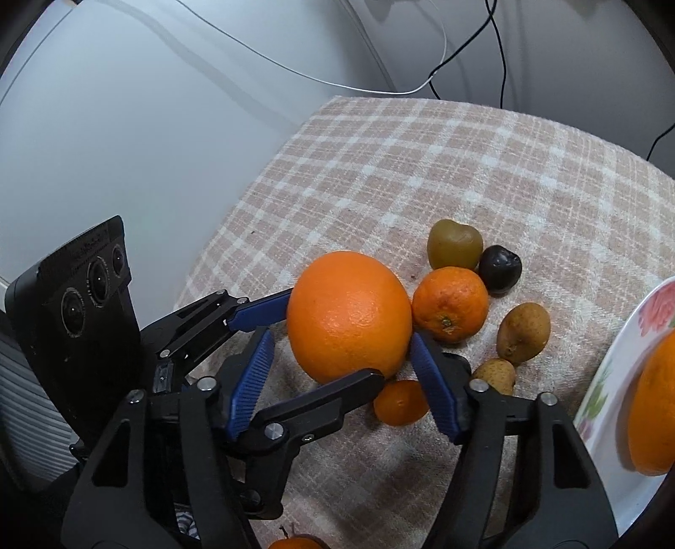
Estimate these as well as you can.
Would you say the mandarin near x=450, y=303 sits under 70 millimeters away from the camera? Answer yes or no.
no

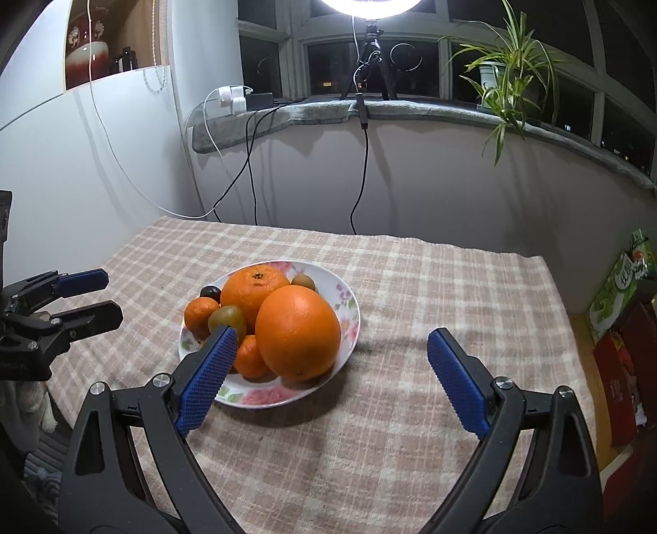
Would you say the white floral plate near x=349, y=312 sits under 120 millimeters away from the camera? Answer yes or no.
no

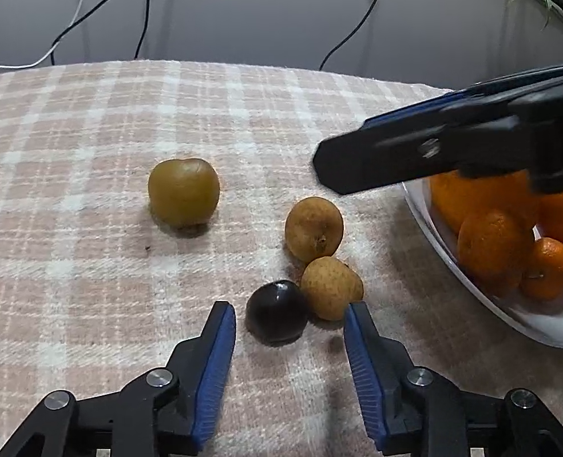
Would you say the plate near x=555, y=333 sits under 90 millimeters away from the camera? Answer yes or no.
no

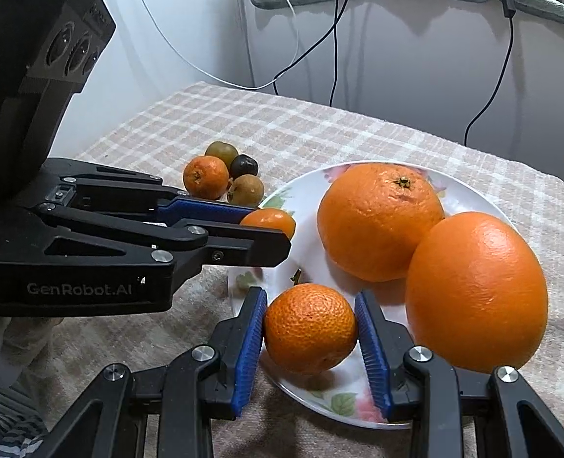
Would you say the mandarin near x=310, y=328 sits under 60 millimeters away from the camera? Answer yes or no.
no

